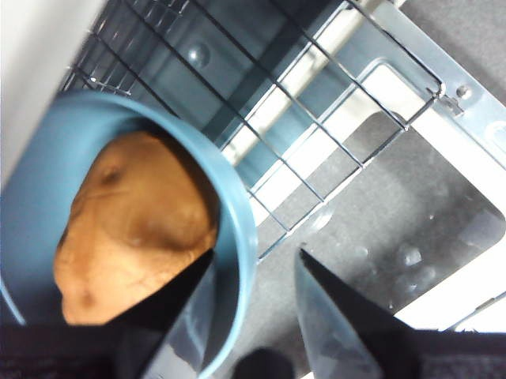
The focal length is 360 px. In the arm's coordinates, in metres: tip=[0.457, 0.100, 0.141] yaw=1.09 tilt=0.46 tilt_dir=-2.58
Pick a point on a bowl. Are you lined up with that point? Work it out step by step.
Bowl: pixel (238, 214)
Where the gripper would land: (259, 257)
Gap right in the image ≈ -0.004 m
Gap up in the image ≈ 0.018 m
Image right, in the arm's axes = (cos(yaw), sin(yaw)) = (cos(1.09), sin(1.09)) = (0.462, 0.887)
Image up, in the arm's axes = (-sin(yaw), cos(yaw)) = (-0.887, 0.462)
Move = gap right * image right + gap up * image up = -0.004 * (0.462, 0.887) + 0.018 * (-0.887, 0.462) = (-0.018, 0.005) m
New position = tip + move = (0.457, 0.100) + (-0.018, 0.005) = (0.439, 0.105) m
Distance to move = sqrt((-0.018)^2 + 0.005^2) = 0.019 m
Lined up (within 0.02 m)? 0.019 < 0.02, so yes
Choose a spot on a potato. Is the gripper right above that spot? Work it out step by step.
Potato: pixel (135, 229)
Where the gripper would land: (259, 257)
Gap right in the image ≈ -0.040 m
Gap up in the image ≈ 0.012 m
Image right, in the arm's axes = (cos(yaw), sin(yaw)) = (cos(1.09), sin(1.09)) = (0.462, 0.887)
Image up, in the arm's axes = (-sin(yaw), cos(yaw)) = (-0.887, 0.462)
Move = gap right * image right + gap up * image up = -0.040 * (0.462, 0.887) + 0.012 * (-0.887, 0.462) = (-0.029, -0.030) m
New position = tip + move = (0.457, 0.100) + (-0.029, -0.030) = (0.428, 0.070) m
Distance to move = sqrt((-0.029)^2 + (-0.030)^2) = 0.042 m
Lined up (within 0.02 m)? 0.042 >= 0.02, so no
